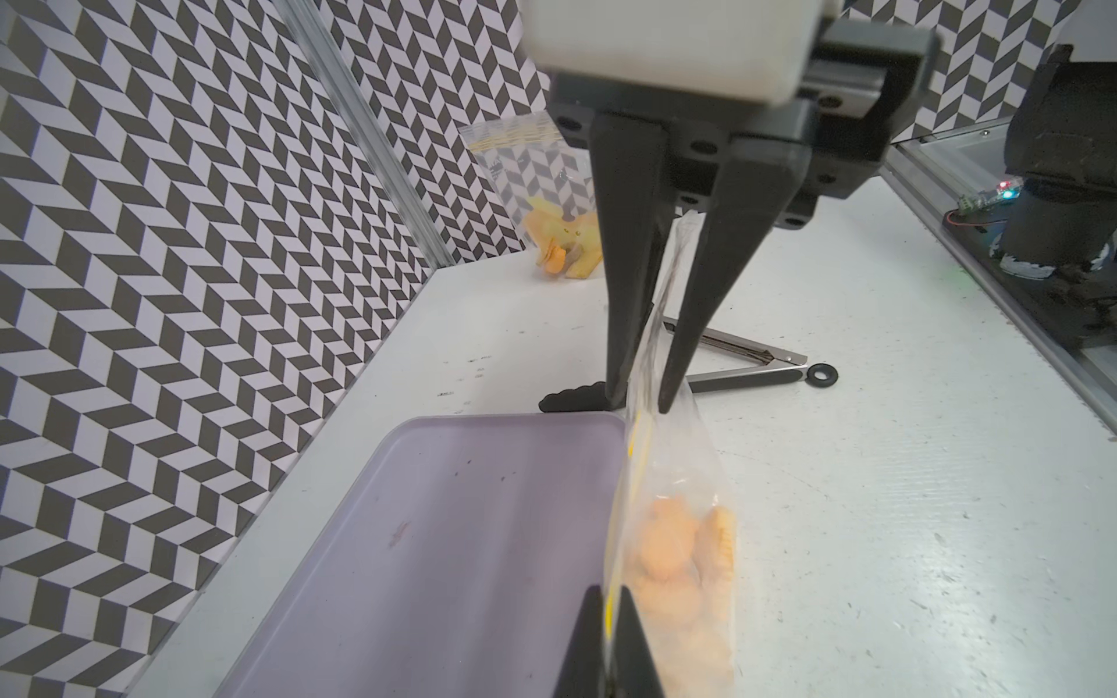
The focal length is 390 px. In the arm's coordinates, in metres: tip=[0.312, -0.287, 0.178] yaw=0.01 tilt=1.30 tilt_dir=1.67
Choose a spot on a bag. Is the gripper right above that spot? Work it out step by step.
Bag: pixel (672, 568)
Spot straight below the gripper: below the image
Error right in the image ≈ 0.006 m
Error up in the image ≈ 0.062 m
Image right, in the arm's axes = (cos(yaw), sin(yaw)) = (cos(0.01), sin(0.01)) = (1.000, 0.010)
Image up, in the arm's axes = (-sin(yaw), cos(yaw)) = (-0.010, 1.000)
Move = error right × image right + error up × image up = 0.006 × (1.000, 0.010) + 0.062 × (-0.010, 1.000) = (0.005, 0.062) m
Target = tip + move = (0.312, -0.287) + (0.005, 0.062) = (0.317, -0.225) m
Length of the move = √(0.005² + 0.062²) = 0.062 m
Lined up (within 0.02 m)? 0.062 ≥ 0.02, so no
